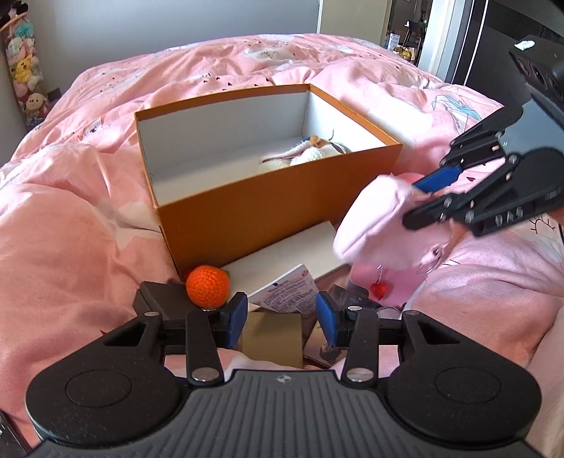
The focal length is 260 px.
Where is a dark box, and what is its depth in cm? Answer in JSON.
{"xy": [162, 299], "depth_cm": 21.4}
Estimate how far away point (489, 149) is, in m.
0.161
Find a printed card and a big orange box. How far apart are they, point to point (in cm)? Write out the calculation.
Printed card: pixel (285, 294), depth ≈ 22.8 cm
Big orange box: pixel (264, 208), depth ≈ 25.6 cm
Offset in the image plane ≈ 8.1 cm
Depth offset = 25.6 - 22.8 = 2.8 cm
Straight-line distance = √(offset in the image plane² + depth offset²) = √(8.1² + 2.8²) = 8.6 cm
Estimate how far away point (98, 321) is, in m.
0.165
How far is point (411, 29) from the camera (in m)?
3.068
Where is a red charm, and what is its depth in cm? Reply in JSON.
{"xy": [379, 288], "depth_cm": 27.9}
